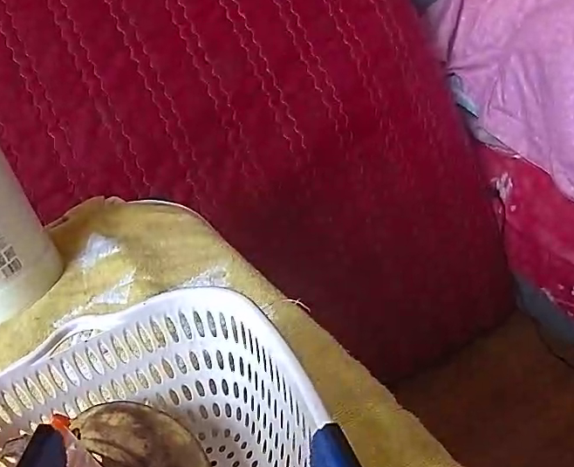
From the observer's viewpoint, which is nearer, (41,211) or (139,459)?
(139,459)

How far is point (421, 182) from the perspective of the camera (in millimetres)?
1129

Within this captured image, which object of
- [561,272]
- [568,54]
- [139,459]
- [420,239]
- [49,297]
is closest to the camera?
[139,459]

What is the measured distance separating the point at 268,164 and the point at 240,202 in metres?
0.09

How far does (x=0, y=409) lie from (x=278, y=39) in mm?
925

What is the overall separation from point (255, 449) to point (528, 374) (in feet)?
3.41

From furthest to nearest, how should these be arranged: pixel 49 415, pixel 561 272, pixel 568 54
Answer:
pixel 561 272, pixel 568 54, pixel 49 415

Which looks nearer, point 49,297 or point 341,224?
point 49,297

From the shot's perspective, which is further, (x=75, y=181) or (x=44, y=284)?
(x=75, y=181)

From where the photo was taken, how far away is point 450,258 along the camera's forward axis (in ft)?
3.85

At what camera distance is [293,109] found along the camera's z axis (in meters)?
1.03

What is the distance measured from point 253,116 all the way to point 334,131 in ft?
0.54

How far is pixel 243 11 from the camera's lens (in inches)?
38.88

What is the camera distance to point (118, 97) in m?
0.94

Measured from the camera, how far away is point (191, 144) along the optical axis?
98.8cm

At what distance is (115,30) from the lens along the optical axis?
36.32 inches

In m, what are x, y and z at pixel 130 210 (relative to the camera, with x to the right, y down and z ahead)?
(-0.164, -0.026, 0.550)

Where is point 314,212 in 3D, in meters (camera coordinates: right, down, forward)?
(0.055, -0.042, 1.067)

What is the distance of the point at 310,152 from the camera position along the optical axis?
105.1 centimetres

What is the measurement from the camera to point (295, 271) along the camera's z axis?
3.518 ft

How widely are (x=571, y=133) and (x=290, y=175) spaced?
0.56 metres

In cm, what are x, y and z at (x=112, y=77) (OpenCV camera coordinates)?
(-31.2, -29.7, 93.1)

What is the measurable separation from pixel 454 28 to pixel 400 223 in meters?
0.54
